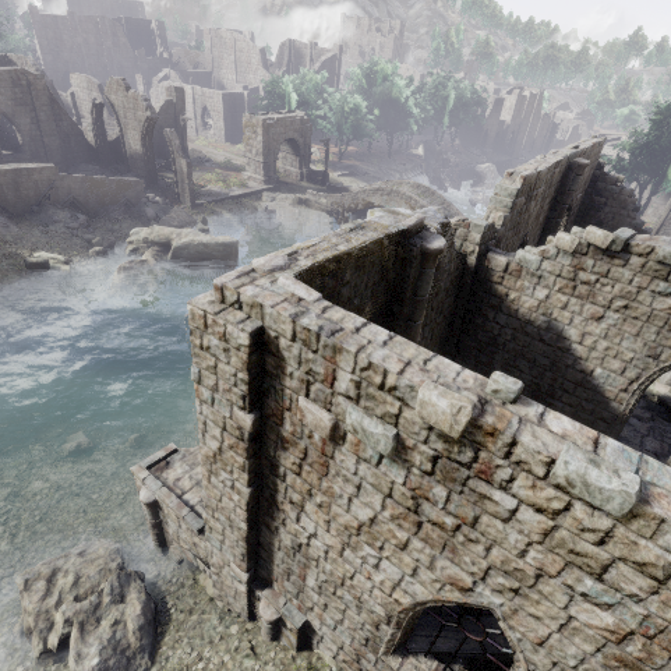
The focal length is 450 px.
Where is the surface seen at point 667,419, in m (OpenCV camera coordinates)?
(12.17, 3.08, 15.61)

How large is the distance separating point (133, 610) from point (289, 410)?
8.01 meters

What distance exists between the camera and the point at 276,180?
160 feet

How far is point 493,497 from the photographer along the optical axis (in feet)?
15.7

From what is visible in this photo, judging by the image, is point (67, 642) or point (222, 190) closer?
point (67, 642)

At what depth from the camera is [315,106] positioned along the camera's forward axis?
59423 millimetres

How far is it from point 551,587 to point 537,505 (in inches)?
47.4

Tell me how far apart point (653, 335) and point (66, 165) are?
45.9 m

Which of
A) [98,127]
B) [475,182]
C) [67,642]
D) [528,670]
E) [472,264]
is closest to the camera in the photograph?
[528,670]

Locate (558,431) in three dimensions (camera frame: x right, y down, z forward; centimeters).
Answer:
(233, 101, 447)

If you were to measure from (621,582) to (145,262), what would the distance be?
101 feet

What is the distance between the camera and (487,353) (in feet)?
49.3

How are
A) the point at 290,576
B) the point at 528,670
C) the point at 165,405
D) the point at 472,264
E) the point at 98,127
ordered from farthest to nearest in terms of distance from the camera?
the point at 98,127, the point at 165,405, the point at 472,264, the point at 290,576, the point at 528,670

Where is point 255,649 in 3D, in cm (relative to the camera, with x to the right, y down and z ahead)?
(-181, 723, 980)

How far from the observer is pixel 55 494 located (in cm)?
1522

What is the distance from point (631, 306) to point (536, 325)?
258 centimetres

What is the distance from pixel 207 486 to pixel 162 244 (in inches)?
1018

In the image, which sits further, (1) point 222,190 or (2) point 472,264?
(1) point 222,190

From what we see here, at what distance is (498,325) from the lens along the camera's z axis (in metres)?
14.4

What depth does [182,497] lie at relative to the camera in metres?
11.6

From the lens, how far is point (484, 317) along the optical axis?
1463 cm

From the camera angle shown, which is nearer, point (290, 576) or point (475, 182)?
point (290, 576)

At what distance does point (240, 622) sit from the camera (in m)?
10.5
